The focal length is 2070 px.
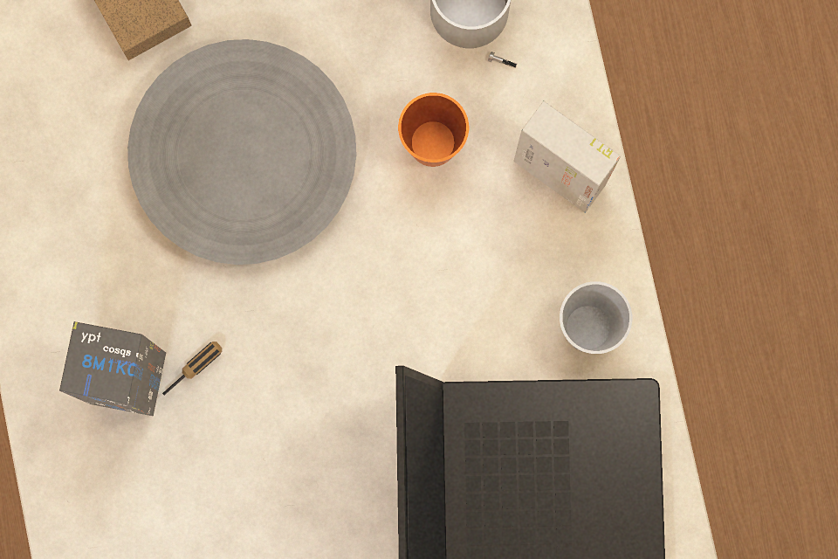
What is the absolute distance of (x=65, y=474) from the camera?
2223 mm

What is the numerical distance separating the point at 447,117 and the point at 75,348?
485 millimetres

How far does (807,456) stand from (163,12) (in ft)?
4.503

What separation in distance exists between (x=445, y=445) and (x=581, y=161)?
1.145 feet

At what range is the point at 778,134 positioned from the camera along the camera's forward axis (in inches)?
126.61

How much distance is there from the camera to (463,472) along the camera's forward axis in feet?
7.257

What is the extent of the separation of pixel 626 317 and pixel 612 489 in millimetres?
191

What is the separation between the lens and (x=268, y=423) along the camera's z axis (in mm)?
2230

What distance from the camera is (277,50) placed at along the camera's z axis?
2.259m

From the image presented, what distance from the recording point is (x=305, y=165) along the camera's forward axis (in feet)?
7.421

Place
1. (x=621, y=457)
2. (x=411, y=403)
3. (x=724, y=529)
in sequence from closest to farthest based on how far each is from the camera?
(x=411, y=403) → (x=621, y=457) → (x=724, y=529)

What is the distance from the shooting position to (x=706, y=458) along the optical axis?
315.2 centimetres

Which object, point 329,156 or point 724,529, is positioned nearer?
point 329,156

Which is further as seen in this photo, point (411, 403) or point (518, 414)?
point (518, 414)

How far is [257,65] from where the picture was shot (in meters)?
2.266

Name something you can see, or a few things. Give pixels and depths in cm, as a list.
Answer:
- box (565, 156): 209.0 cm
- plate (242, 152): 226.4 cm

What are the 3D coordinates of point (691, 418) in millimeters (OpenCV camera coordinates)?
(416, 212, 3160)

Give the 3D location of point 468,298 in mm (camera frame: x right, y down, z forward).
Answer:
(53, 20, 2248)
